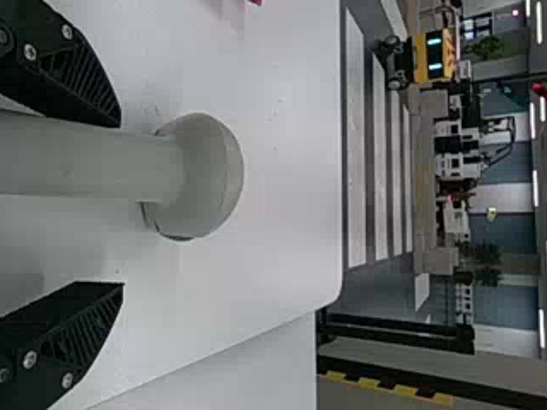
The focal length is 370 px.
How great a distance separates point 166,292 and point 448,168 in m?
9.375

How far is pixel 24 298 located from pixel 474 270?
1575.2cm

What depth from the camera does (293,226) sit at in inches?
16.76

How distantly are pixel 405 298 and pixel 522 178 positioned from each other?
10817mm

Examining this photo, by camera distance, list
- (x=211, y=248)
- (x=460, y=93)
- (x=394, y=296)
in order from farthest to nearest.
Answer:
(x=460, y=93) > (x=394, y=296) > (x=211, y=248)

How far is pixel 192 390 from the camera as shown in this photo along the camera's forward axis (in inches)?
13.43

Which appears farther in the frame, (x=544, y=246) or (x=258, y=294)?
(x=544, y=246)

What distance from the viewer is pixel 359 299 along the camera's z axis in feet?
11.154

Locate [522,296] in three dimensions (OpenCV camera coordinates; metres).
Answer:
(8.446, 3.122, 13.137)

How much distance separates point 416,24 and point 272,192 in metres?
7.156

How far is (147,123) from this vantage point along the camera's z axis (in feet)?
0.777

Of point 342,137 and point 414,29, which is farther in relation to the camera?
point 414,29

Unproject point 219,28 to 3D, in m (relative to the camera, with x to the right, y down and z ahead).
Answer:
(-0.046, -0.150, 0.311)

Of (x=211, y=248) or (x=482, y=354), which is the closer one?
(x=211, y=248)

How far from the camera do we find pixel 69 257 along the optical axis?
0.193 m

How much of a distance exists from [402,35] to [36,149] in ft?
21.775

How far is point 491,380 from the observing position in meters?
2.112

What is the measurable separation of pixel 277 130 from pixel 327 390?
7.186 ft

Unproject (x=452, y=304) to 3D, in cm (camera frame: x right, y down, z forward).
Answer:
(604.3, 340.6, 1299.0)

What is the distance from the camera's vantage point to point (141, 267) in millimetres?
237

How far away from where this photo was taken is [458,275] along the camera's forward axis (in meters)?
14.147

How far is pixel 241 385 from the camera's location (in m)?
0.412

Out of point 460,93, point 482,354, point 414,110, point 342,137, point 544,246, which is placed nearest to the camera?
point 482,354
